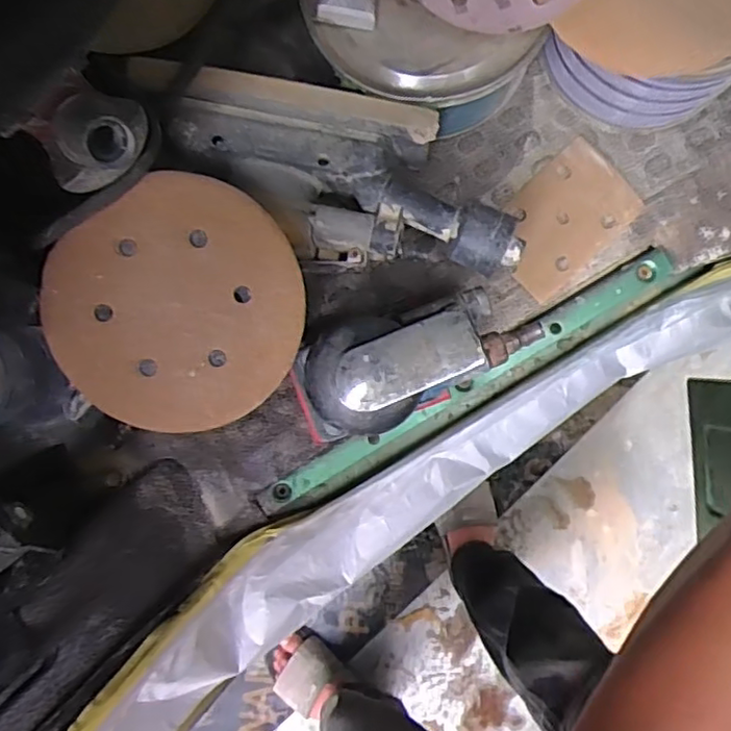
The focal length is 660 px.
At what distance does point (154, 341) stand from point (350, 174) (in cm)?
15.3

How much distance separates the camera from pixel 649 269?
46.5 cm

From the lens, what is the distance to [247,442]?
0.462m

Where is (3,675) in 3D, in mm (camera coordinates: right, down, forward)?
(-177, 152, 324)

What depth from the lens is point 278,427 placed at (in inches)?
18.23

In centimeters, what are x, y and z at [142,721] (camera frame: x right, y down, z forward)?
(-13.2, 21.0, 39.1)

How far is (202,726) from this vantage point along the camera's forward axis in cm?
108.9

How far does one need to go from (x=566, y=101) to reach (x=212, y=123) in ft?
0.798

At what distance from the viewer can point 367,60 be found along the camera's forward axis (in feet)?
1.323

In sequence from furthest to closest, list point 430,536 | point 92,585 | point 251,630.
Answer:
1. point 430,536
2. point 251,630
3. point 92,585

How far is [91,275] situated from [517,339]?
0.818 feet

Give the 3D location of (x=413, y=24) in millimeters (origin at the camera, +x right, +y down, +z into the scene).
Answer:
(30, -209, 405)

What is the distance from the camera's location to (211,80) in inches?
15.80

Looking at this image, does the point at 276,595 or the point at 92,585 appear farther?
the point at 276,595

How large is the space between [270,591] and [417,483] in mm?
126

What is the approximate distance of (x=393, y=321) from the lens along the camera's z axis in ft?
1.259

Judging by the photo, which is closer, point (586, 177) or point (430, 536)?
point (586, 177)

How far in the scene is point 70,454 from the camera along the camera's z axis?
0.471 meters

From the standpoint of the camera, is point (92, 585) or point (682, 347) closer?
point (92, 585)

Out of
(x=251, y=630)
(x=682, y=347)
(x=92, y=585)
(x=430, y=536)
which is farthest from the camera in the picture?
(x=430, y=536)

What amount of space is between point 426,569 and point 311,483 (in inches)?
29.36

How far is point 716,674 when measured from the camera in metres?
0.238

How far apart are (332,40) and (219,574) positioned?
0.349m
